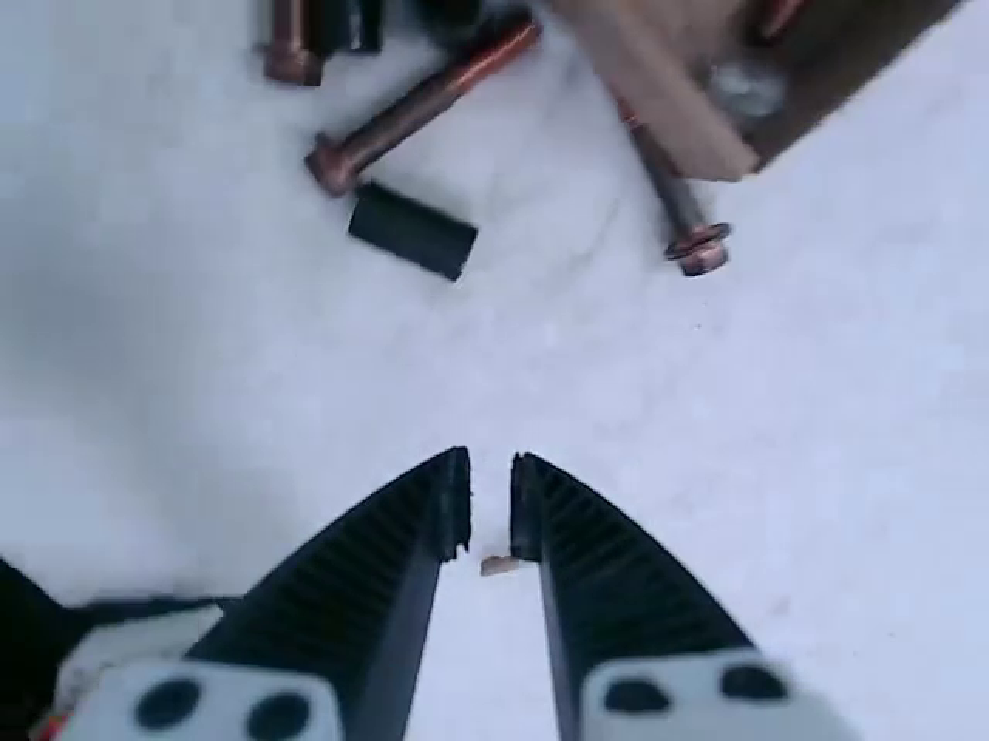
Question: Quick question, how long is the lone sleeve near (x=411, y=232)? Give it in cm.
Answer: 3 cm

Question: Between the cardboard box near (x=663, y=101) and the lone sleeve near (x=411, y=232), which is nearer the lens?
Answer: the cardboard box

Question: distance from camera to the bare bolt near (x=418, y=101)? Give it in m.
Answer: 0.19 m

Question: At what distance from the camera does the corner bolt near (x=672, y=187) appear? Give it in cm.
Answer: 20 cm

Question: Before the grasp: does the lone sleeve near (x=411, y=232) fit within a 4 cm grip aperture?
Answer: yes

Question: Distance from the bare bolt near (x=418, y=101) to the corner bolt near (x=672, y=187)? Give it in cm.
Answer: 8 cm

